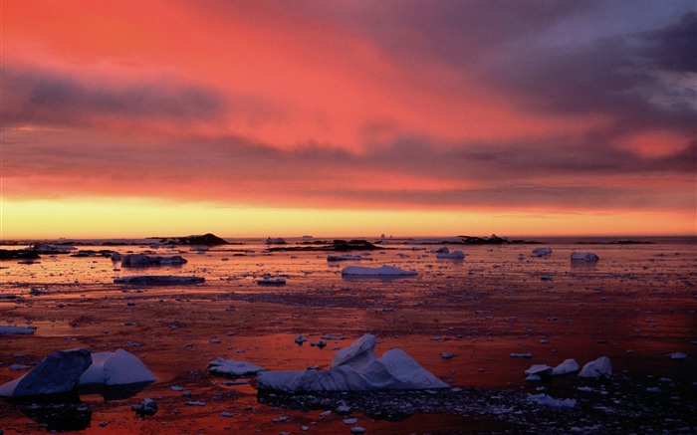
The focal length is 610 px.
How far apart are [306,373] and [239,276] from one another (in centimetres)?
2264

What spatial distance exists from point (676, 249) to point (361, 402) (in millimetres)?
72696

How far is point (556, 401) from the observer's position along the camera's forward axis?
7.81 m

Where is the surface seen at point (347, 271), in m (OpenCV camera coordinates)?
(-0.08, 2.81, 32.09)

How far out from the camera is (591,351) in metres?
11.0

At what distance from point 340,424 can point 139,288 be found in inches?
773

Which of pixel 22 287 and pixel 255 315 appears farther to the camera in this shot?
pixel 22 287

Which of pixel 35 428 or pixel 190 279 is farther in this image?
pixel 190 279

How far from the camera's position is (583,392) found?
8.38 m

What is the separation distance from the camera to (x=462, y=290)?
22.4 meters

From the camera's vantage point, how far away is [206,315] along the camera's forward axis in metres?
16.2

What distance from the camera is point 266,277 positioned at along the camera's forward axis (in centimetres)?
2748

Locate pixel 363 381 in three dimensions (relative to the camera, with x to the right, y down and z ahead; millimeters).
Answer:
(221, 2350, 8781)

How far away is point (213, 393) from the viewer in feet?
27.6

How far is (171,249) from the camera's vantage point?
7981 centimetres

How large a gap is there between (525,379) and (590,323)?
6.20 metres

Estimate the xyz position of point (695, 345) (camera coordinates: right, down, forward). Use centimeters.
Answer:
(650, 241, 1151)

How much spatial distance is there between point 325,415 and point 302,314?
890 cm

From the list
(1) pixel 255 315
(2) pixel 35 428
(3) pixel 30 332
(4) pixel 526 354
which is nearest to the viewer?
(2) pixel 35 428

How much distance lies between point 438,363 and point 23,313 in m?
12.2

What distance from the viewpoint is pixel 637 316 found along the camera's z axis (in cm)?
1541

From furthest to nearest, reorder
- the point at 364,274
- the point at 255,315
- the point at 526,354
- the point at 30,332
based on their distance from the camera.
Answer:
1. the point at 364,274
2. the point at 255,315
3. the point at 30,332
4. the point at 526,354

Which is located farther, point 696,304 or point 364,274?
point 364,274
